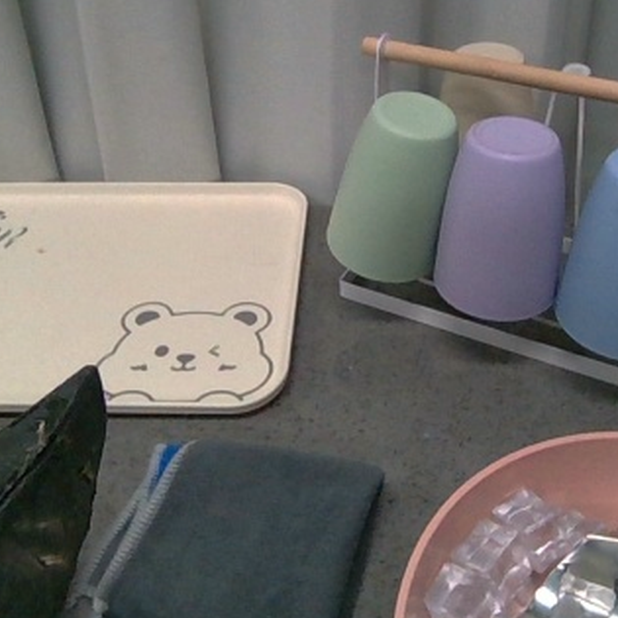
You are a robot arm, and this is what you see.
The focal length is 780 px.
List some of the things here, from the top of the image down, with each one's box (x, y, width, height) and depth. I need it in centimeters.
1. green cup: [328, 92, 129, 191]; 48.1 cm
2. purple cup: [434, 116, 131, 206]; 43.3 cm
3. clear plastic ice cube: [526, 510, 76, 65]; 30.5 cm
4. clear plastic ice cube: [451, 518, 69, 65]; 30.2 cm

